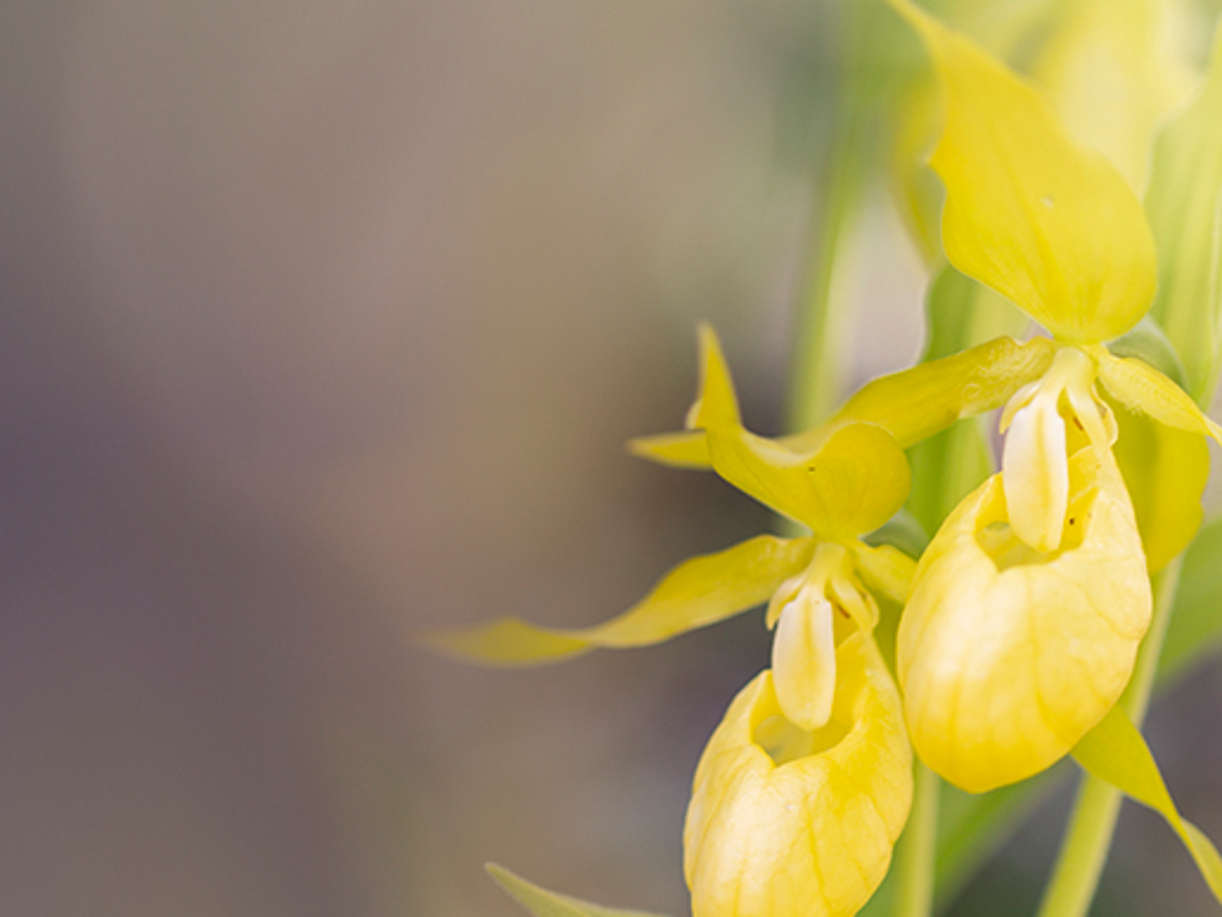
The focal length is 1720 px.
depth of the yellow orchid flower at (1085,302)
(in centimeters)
15 cm or so.
